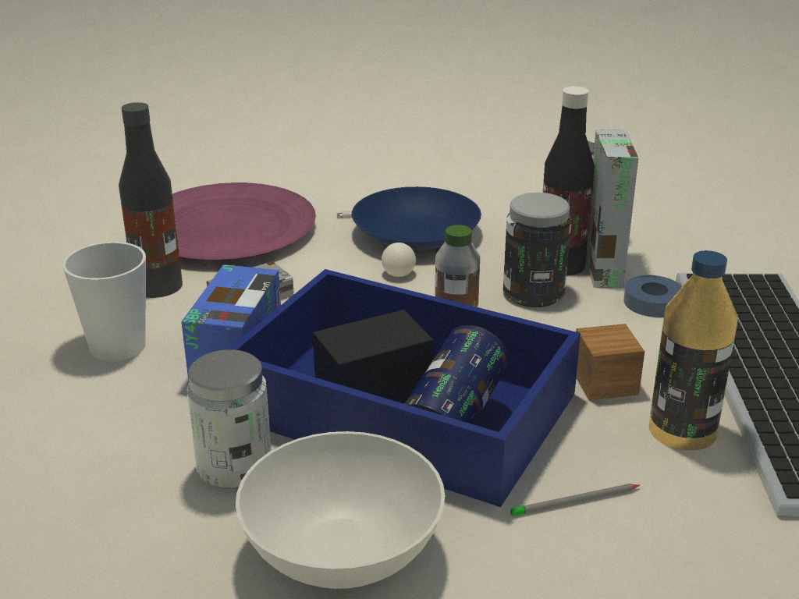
1. Does the camera see the jar at [537, 249] at a greater distance than point [104, 511]? True or false?
true
2. delta depth point [501, 278] vs point [342, 405]? [feet]
around 1.1 feet
3. Tell me the distance from the viewpoint to point [24, 364]. [feet]
around 3.9 feet
4. Kindly provide the distance between the box at [611, 207] and the jar at [537, 249]. [feet]
around 0.4 feet
5. Identify the one closer to the camera: point [231, 395] or the bottle at [149, 204].
point [231, 395]
6. Work out whether the box at [611, 207] or point [473, 353] is the more distant one.
the box at [611, 207]
7. How far back from the lens is point [669, 83]? [feet]
around 6.6 feet
8. How far does point [24, 364] sit from the bottle at [149, 204]? [feet]
around 0.7 feet
